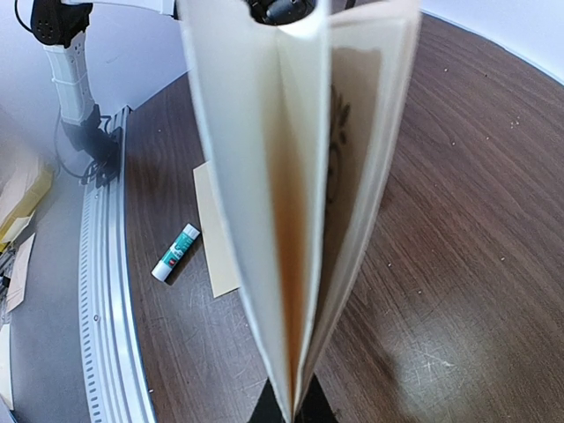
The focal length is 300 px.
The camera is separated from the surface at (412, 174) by 12.2 in.
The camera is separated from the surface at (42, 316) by 16.7 in.
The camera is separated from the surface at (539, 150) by 10.3 in.
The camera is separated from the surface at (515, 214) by 9.5 in.
